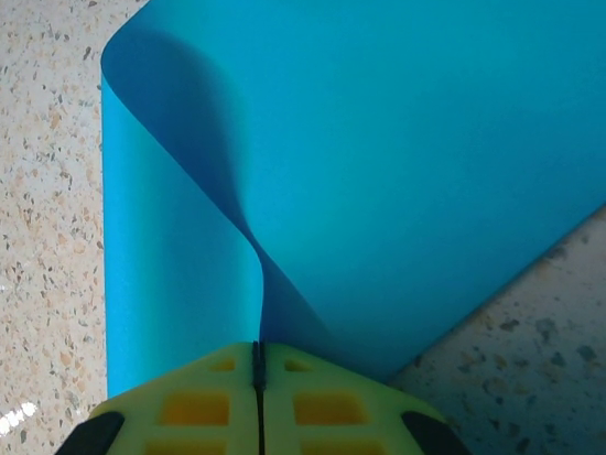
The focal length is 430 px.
Input: Quick one: in the hand's frame, is the paper plane located at x=397, y=136 up or down from the tool line, and how far?
1: 4.8 centimetres up 2: 4.8 centimetres down
Output: 1
Input: Is the gripper currently to the right of the paper plane located at x=397, y=136, so that it must move left?
1: Yes 2: No
Output: 2
Input: Given the gripper's current pointing direction, how far ahead of the fingertips is the paper plane located at x=397, y=136?
Output: 1.0 centimetres
